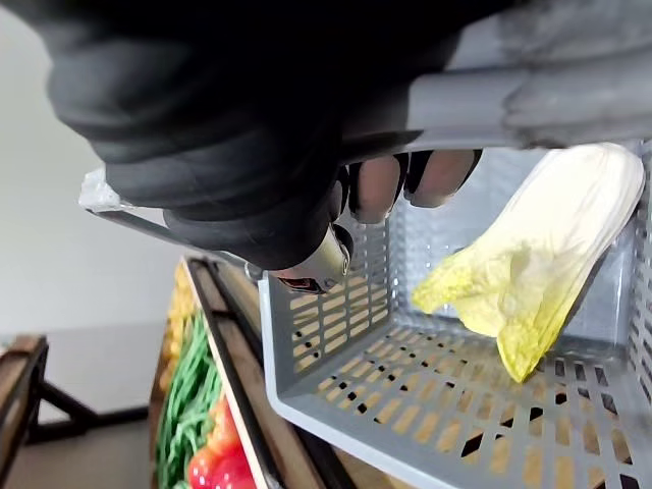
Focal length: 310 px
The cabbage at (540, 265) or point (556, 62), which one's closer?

point (556, 62)

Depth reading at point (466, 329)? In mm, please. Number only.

331

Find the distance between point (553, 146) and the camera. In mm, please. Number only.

60

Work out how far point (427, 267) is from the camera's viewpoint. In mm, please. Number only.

367

